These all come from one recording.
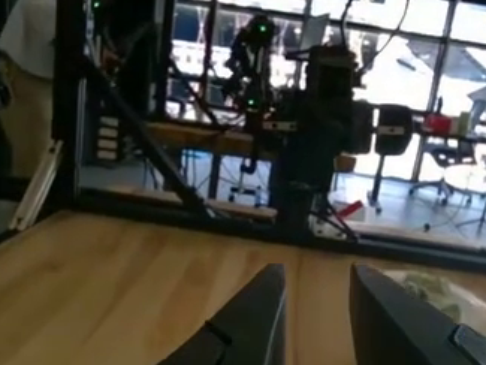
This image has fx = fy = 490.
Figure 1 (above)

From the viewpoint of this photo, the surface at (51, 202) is 759 millimetres away.
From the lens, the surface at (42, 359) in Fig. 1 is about 402 millimetres away.
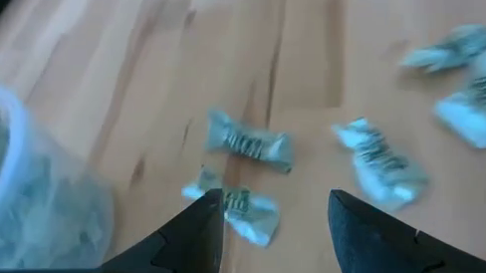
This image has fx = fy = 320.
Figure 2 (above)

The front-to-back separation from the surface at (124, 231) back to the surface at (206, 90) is 40 millimetres.
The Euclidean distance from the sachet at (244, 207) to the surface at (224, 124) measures 52 millimetres.
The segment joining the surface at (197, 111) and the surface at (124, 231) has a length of 89 millimetres.
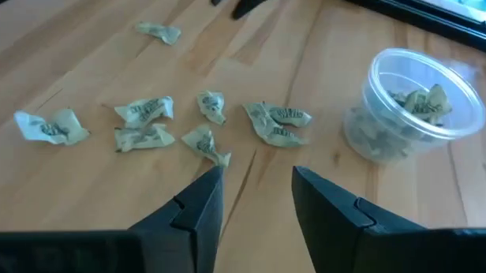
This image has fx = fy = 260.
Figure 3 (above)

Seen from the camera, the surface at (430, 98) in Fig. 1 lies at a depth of 4237 millimetres.
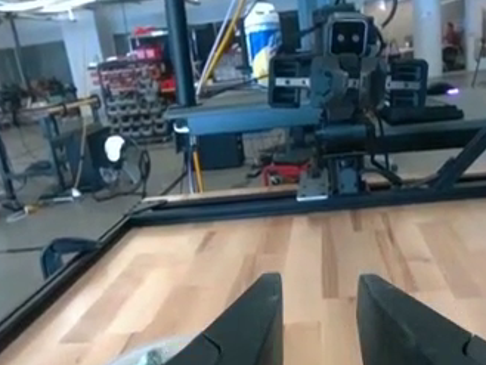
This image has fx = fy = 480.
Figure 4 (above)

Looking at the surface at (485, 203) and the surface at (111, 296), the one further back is the surface at (485, 203).
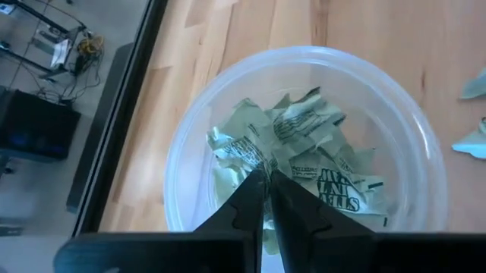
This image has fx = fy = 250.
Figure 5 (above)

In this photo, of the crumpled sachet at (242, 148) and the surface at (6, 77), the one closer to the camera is the crumpled sachet at (242, 148).
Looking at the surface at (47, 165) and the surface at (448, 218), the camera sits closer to the surface at (448, 218).
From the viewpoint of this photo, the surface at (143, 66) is 326 millimetres away.
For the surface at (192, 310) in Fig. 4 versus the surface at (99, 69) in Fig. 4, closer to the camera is the surface at (192, 310) in Fig. 4.
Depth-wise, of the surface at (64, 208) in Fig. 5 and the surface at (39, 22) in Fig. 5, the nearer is the surface at (64, 208) in Fig. 5.
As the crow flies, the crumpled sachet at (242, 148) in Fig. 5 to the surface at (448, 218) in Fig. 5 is 119 millimetres.
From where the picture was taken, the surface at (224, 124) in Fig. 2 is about 192 millimetres away.
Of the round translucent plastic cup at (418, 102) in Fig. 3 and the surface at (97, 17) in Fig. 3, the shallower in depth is the round translucent plastic cup at (418, 102) in Fig. 3.
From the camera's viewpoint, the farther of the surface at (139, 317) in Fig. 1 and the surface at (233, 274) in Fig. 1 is the surface at (233, 274) in Fig. 1.
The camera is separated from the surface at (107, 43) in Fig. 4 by 3682 millimetres.
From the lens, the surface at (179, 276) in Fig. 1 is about 592 millimetres away.
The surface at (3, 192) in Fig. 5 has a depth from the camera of 2557 millimetres.
